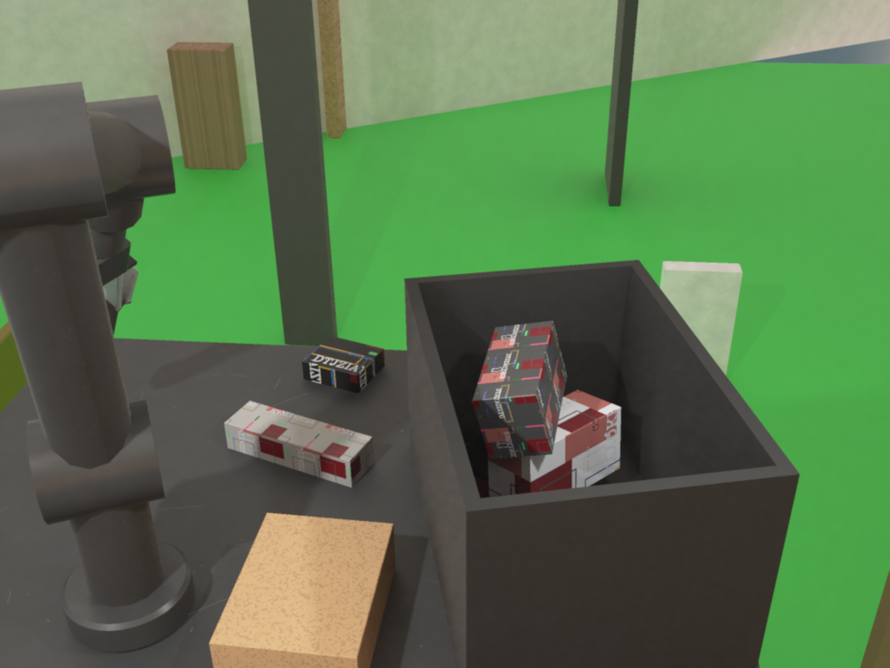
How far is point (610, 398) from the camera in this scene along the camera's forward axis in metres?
1.14

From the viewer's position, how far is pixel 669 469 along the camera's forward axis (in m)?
0.99

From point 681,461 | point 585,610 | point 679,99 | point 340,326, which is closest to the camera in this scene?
point 585,610

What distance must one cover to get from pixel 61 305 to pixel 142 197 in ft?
0.74

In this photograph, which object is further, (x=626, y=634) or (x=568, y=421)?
(x=568, y=421)

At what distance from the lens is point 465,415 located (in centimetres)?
112.2

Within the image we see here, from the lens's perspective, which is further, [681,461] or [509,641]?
[681,461]

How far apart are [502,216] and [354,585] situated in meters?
2.75

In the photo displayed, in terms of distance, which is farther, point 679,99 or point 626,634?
point 679,99

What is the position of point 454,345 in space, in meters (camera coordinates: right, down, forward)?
(0.010, 0.013, 1.073)

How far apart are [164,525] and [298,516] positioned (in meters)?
0.17

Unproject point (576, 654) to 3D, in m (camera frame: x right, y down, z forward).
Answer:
(0.110, 0.266, 0.808)

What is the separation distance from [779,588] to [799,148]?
2671mm

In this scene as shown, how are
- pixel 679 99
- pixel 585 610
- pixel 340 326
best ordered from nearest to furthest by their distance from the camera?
1. pixel 585 610
2. pixel 340 326
3. pixel 679 99

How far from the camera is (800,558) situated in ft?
6.57

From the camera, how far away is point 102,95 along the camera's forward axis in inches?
152.18

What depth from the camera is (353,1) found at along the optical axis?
4156 millimetres

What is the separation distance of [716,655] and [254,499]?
50.7 cm

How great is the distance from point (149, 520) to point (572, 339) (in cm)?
49.1

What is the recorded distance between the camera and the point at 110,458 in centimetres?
80.1

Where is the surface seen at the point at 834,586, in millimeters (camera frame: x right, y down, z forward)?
(776, 503, 1934)

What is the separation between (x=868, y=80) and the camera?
4982mm

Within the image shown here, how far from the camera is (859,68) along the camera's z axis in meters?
5.17
